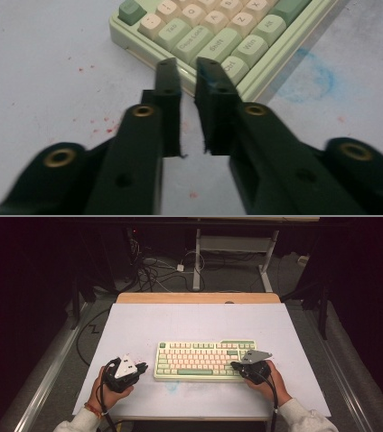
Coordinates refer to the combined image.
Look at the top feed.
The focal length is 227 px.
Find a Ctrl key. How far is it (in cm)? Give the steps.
Position in the image: (235, 66)
Opposite edges: (225, 59), (242, 76)
Span in the image = √((242 − 225)² + (76 − 59)²) = 24 px
Physical span ≈ 1.6 cm
Distance from the camera = focal length × physical span / span in the image = 227 × 1.6 / 24 = 15.1 cm
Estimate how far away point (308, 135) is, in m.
0.15
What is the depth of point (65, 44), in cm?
24.4
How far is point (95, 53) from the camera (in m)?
0.23
